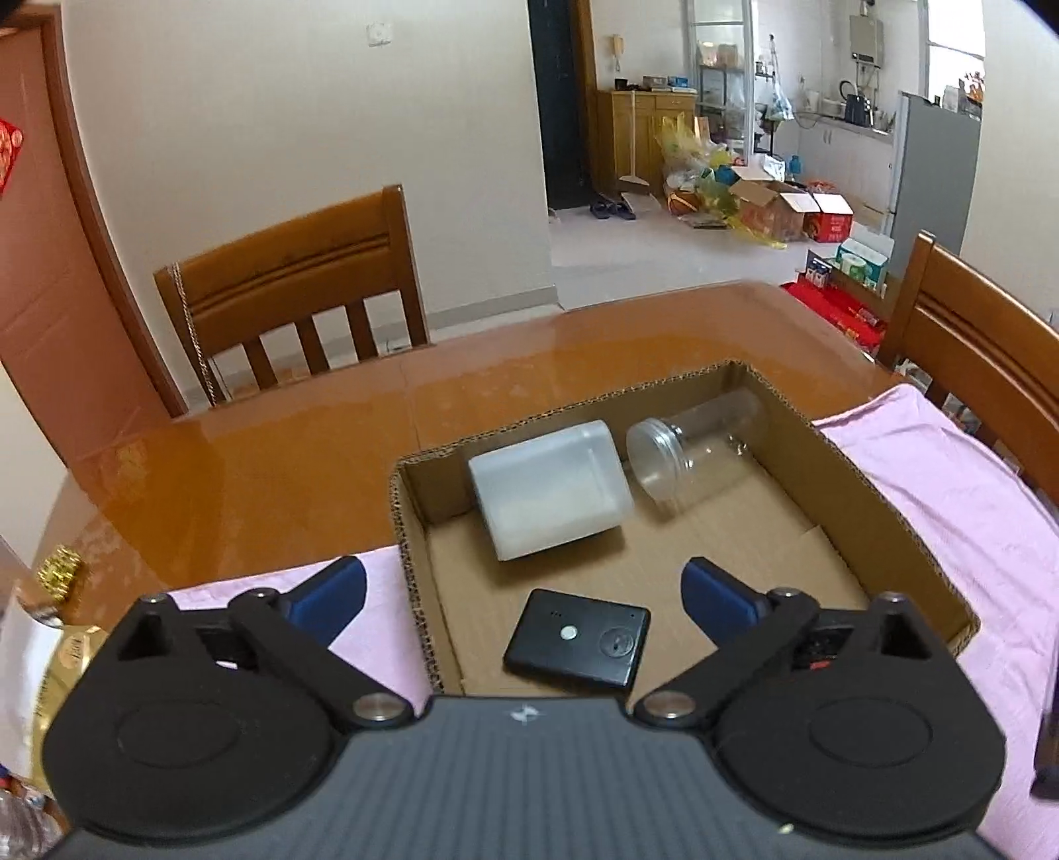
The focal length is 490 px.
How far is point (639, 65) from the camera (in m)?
2.923
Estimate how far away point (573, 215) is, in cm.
317.1
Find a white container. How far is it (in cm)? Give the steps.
Pixel: (556, 488)
Edges: (481, 511), (622, 468)
Apparent span = sqrt((622 - 481)**2 + (511 - 468)**2) = 147 px
True span ~ 8.3 cm
Distance from the camera = focal length * true span / apparent span = 490 * 8.3 / 147 = 27.7 cm
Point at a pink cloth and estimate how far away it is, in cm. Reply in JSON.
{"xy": [913, 452], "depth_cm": 33.0}
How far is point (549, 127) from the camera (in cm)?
325.0
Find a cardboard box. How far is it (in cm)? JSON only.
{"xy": [774, 210], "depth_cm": 247.8}
